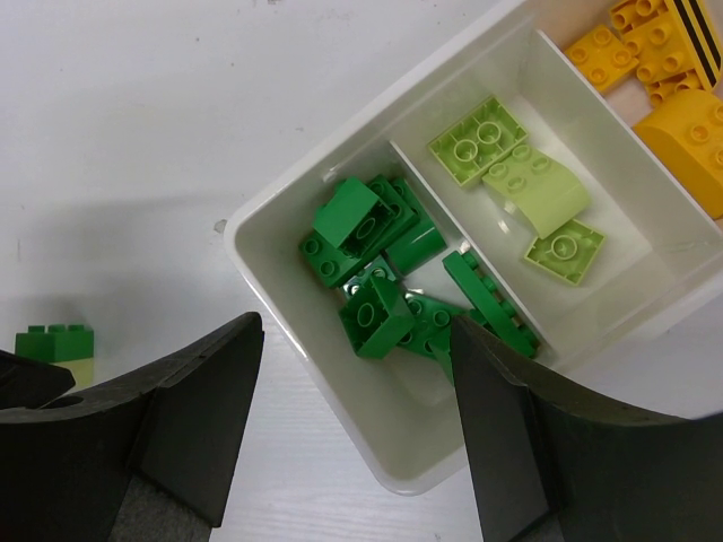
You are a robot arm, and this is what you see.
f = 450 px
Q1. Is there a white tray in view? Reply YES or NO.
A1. YES.

